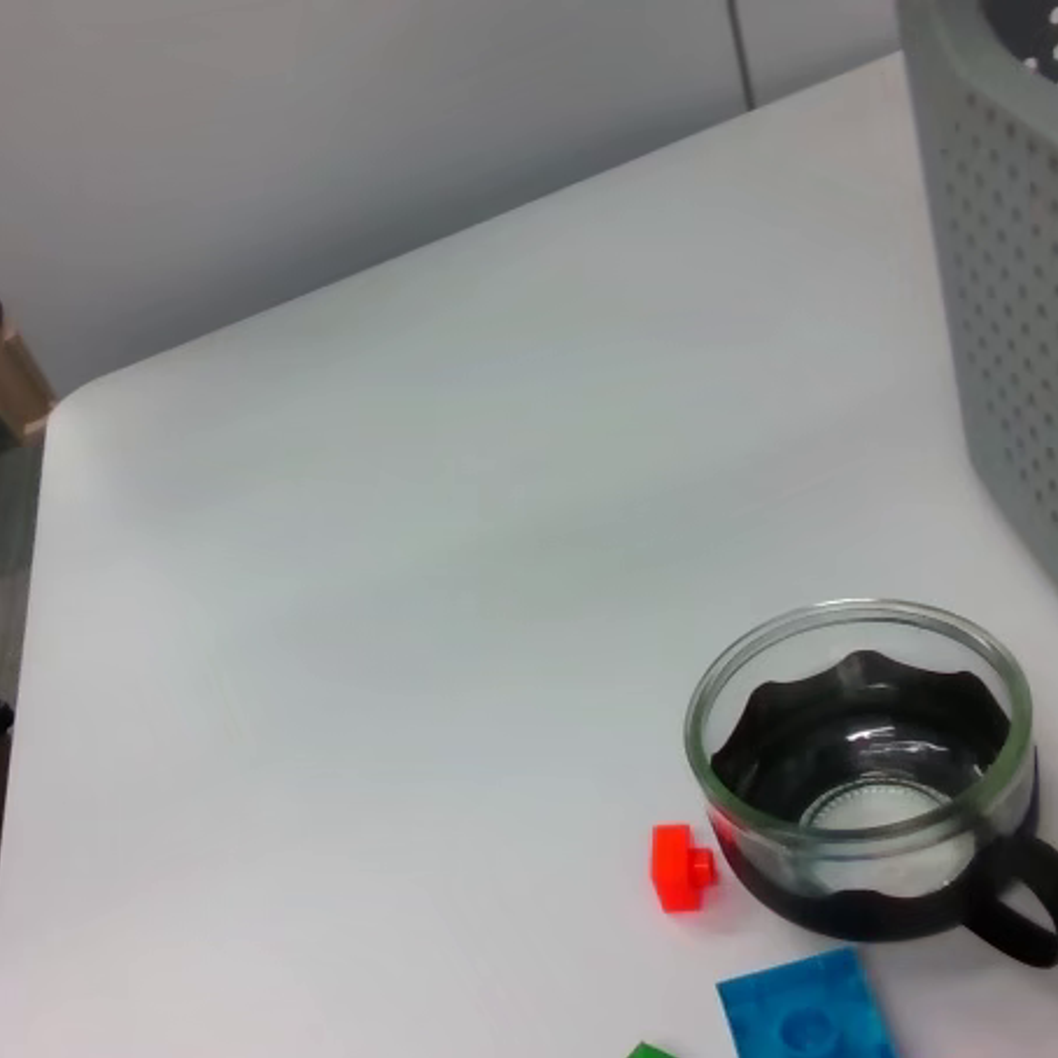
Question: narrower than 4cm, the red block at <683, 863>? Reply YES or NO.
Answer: YES

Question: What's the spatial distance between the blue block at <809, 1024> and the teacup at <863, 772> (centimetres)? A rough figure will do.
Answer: 8cm

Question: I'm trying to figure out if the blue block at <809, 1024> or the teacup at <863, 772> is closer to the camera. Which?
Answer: the blue block

